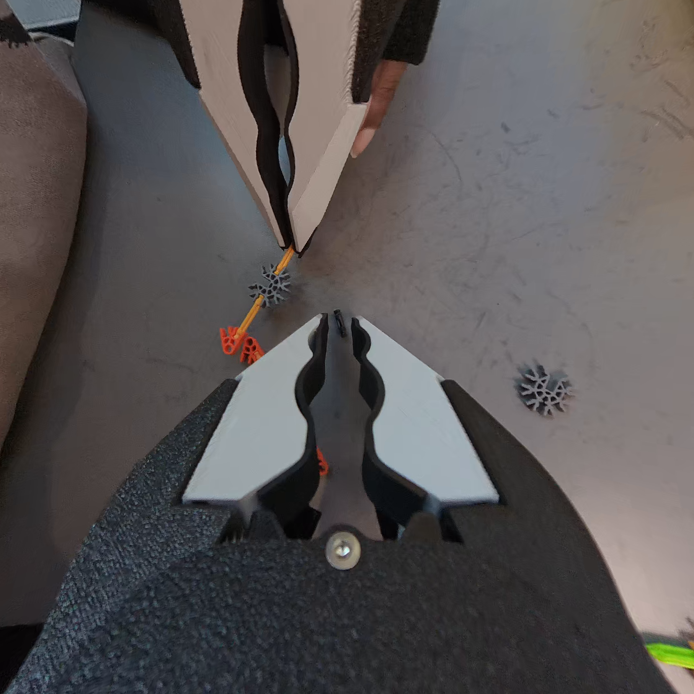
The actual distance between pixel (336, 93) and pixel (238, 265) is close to 4 inches.
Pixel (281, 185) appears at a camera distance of 5 inches.
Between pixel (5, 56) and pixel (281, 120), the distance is 5 inches.
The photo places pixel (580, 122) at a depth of 6 inches.
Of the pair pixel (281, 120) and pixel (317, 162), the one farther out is pixel (281, 120).
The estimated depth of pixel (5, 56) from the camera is 6 inches.
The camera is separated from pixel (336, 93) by 4 inches.
